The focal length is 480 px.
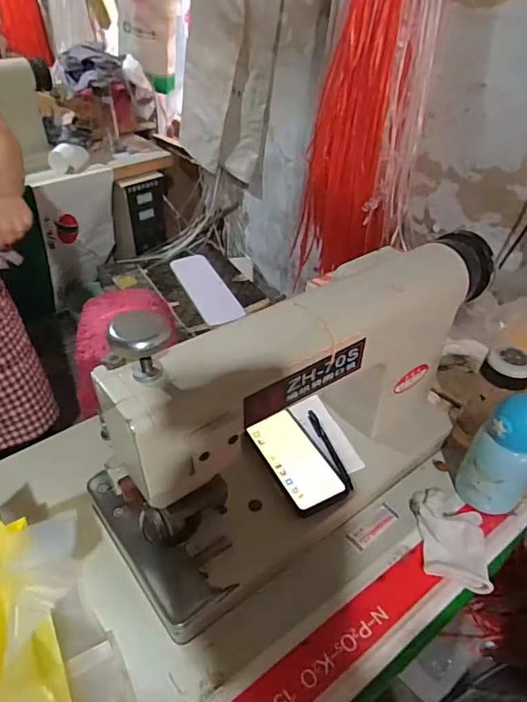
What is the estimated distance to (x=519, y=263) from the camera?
1050mm

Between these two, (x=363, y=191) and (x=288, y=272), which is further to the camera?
(x=288, y=272)

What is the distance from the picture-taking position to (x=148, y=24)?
5.916ft

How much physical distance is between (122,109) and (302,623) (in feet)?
6.016

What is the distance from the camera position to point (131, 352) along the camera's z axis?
0.389 meters

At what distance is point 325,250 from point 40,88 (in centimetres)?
114.7

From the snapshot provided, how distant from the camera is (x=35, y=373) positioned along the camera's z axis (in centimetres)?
117.2

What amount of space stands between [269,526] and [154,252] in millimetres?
1491

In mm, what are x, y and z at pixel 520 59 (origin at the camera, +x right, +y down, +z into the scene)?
(470, -530, 941)

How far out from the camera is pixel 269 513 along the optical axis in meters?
0.593

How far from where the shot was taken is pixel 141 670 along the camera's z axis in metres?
0.493

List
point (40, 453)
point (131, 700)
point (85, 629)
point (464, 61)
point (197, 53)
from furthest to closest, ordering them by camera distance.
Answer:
point (197, 53)
point (464, 61)
point (40, 453)
point (85, 629)
point (131, 700)

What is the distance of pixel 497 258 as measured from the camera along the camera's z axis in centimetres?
106.3

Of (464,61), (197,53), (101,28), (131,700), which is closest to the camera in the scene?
(131,700)

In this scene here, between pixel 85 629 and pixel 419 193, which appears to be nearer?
pixel 85 629

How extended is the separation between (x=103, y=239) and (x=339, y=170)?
1.060 m

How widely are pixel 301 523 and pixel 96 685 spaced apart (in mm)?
285

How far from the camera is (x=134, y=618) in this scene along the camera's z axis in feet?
1.763

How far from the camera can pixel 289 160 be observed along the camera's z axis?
1492mm

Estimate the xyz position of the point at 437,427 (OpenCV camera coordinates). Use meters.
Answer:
(0.256, 0.116, 0.703)

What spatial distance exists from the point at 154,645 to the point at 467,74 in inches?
45.28

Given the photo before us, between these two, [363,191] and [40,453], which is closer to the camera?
[40,453]

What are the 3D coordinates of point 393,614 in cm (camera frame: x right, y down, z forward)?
(15.3, 31.2, 54.2)
